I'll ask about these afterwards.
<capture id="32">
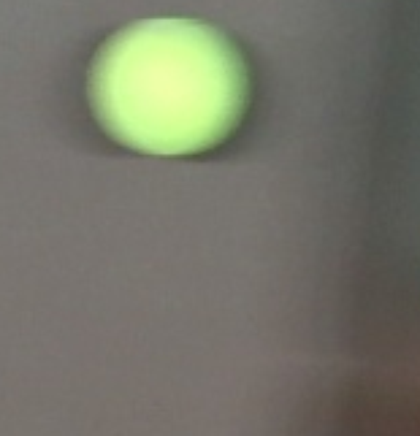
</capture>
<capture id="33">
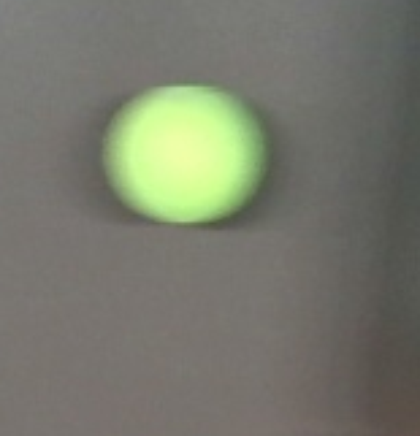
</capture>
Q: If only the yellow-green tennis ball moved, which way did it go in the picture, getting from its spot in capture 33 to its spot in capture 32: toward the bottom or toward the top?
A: toward the top
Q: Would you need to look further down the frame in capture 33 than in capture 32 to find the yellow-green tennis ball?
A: yes
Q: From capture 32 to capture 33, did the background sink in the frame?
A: yes
